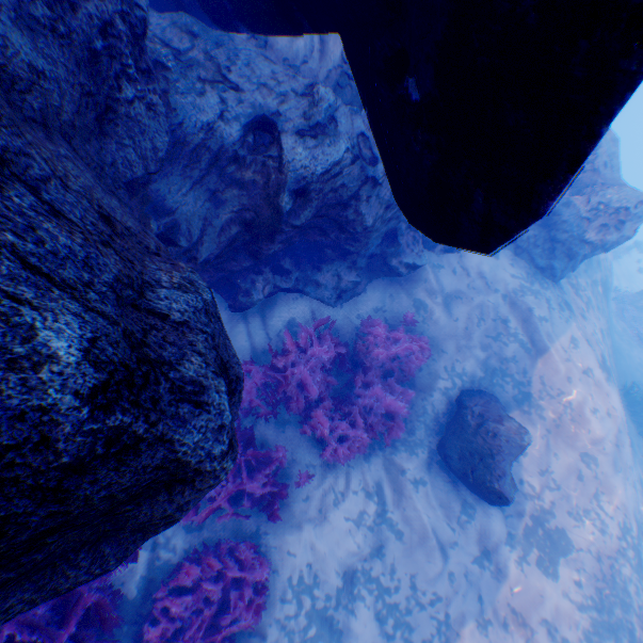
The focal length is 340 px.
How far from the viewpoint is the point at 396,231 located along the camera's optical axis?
728 centimetres

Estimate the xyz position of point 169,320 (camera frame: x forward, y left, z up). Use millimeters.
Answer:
(2111, 940, 8)

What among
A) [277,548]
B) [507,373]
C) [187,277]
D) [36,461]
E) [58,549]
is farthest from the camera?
[507,373]

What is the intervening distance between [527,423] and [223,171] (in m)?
8.68

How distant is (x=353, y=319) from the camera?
7.90 metres

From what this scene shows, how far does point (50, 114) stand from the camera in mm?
2247

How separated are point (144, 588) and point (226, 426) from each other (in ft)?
13.7

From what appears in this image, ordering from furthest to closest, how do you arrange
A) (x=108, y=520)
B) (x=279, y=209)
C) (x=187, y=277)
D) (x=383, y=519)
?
(x=383, y=519), (x=279, y=209), (x=187, y=277), (x=108, y=520)

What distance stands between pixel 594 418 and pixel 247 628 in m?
9.01

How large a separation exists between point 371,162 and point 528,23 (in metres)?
3.78

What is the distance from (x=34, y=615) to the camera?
342 centimetres

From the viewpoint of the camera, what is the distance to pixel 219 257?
17.6 feet

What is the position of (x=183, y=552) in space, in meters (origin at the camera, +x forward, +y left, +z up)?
(5.01, 2.00, -3.36)

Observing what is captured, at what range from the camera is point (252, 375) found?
6390 millimetres

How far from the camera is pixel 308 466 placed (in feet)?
21.3

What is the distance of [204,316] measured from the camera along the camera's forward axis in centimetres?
238

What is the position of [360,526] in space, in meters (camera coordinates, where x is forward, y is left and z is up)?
(6.45, -0.74, -3.84)

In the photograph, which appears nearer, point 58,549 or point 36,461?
point 36,461

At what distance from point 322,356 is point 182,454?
5.06m

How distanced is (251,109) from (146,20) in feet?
4.34

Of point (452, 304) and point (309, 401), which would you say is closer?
point (309, 401)

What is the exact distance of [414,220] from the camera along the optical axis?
2.61m

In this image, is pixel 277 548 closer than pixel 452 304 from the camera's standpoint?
Yes
